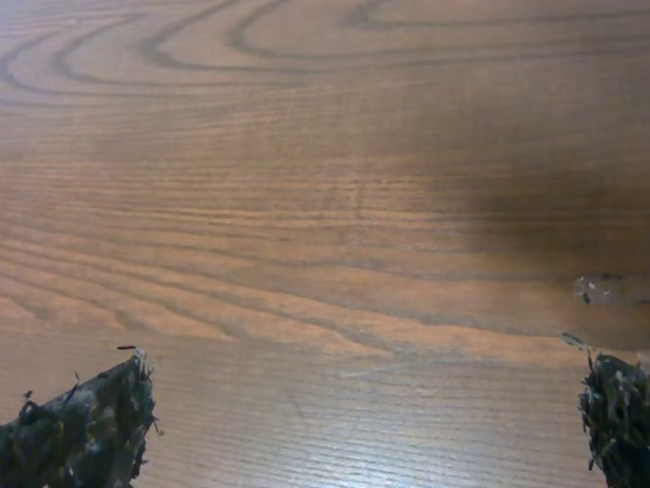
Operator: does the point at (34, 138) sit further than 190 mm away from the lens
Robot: Yes.
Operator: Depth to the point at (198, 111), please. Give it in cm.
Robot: 36.1 cm.
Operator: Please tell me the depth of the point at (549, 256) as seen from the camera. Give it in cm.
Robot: 23.5 cm.
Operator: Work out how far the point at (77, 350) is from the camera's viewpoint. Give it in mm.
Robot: 337 mm.
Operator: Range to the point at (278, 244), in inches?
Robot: 11.8 in.
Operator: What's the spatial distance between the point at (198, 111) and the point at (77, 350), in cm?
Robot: 20.4 cm.
